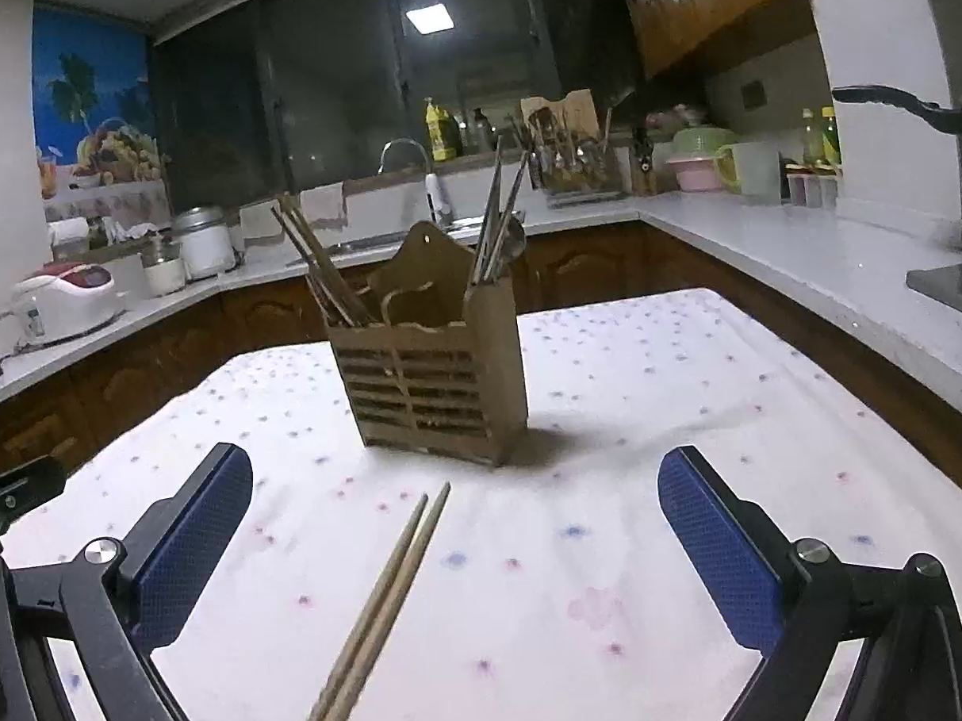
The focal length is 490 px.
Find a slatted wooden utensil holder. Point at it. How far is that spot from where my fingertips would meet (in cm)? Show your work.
Where the fingertips would meet: at (455, 440), depth ≈ 12.9 cm
Slatted wooden utensil holder: at (435, 378), depth ≈ 36.6 cm
Forward = object depth - fingertip depth = 36.6 - 12.9 = 23.7 cm
Right of the fingertips ≈ -1.4 cm
Down from the fingertips ≈ 1.8 cm
Straight-line distance = √(forward² + right² + down²) = √(23.7² + (-1.4)² + 1.8²) = 23.8 cm
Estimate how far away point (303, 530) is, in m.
0.316
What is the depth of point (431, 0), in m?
1.928
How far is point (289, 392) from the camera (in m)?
0.595
